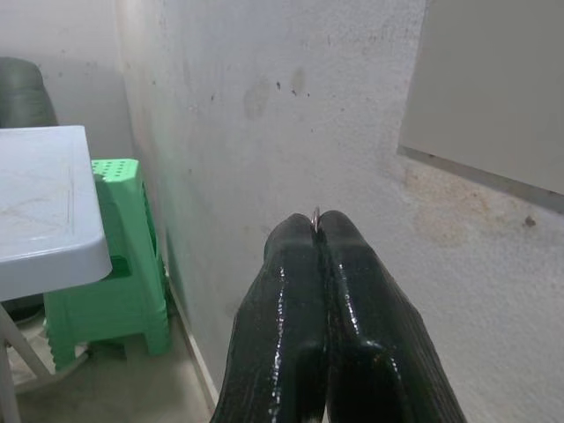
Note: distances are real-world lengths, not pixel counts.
**Question:** Checking: how far is the point at x=204, y=137 from the point at x=331, y=313? Reply in plain English.
**Answer:** approx 62.6 centimetres

**Question:** How far does the camera sit from the point at x=209, y=306? Reply in plain English.
**Answer:** Looks like 80.2 centimetres.

**Question:** For the point at x=336, y=179 and the point at x=351, y=45, which is farther from the camera? Reply in plain English.
**Answer:** The point at x=336, y=179 is further.

**Question:** How far is the point at x=221, y=315 to the point at x=209, y=306? Reply in plain English.
**Answer:** Somewhere around 8.9 centimetres.

**Question:** closest to cam between the point at x=382, y=268 and the point at x=221, y=315? Reply in plain English.
**Answer:** The point at x=382, y=268 sits closer.

**Question:** Say which is more distant from the camera: the point at x=204, y=137 or the point at x=331, y=313. Reply in plain English.
**Answer:** The farther one is the point at x=204, y=137.

